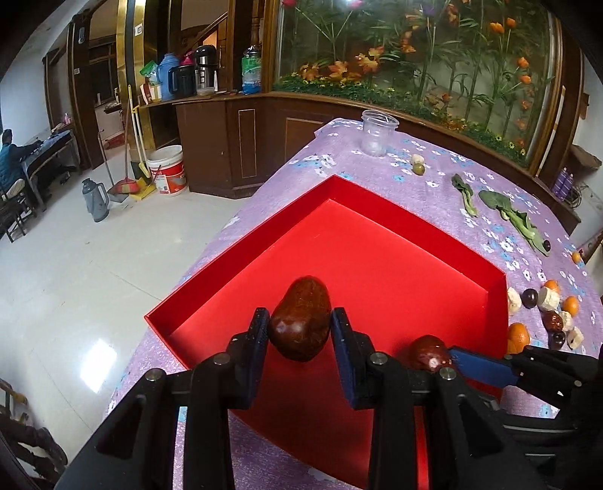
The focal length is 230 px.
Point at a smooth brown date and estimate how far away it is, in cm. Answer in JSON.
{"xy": [298, 329], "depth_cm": 10.1}
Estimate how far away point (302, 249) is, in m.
0.212
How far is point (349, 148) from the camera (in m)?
0.441
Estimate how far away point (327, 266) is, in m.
0.202
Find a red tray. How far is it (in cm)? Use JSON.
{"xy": [403, 279], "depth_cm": 20.2}
